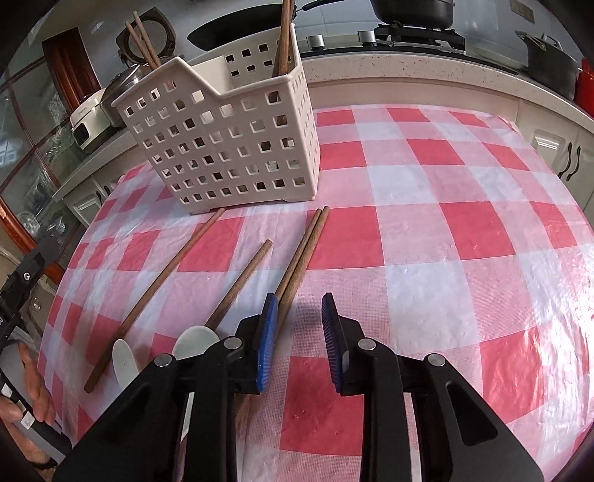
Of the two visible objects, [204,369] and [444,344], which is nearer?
[204,369]

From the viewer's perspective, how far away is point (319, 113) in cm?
32.9

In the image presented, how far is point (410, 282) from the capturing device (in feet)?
0.432

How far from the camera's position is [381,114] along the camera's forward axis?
0.953 feet

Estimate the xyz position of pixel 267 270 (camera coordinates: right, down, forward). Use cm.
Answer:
(-2.2, 1.8, 16.2)

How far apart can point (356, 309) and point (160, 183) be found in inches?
13.84

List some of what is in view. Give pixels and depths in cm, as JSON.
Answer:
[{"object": "cream perforated utensil basket", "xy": [230, 137], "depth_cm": 15.0}]

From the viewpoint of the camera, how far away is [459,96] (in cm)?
26.0

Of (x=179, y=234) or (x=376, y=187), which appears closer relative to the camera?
(x=376, y=187)

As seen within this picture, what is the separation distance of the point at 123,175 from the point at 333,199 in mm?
604

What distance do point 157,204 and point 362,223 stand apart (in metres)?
0.269

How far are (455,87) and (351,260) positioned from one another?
0.374 m

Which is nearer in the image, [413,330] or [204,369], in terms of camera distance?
[204,369]

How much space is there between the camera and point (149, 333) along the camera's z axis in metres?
0.149

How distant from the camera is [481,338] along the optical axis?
95mm

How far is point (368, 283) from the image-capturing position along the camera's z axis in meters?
0.139

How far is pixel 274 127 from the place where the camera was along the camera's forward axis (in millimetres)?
142

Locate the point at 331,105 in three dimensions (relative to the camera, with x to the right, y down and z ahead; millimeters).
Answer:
(56, -236, 333)
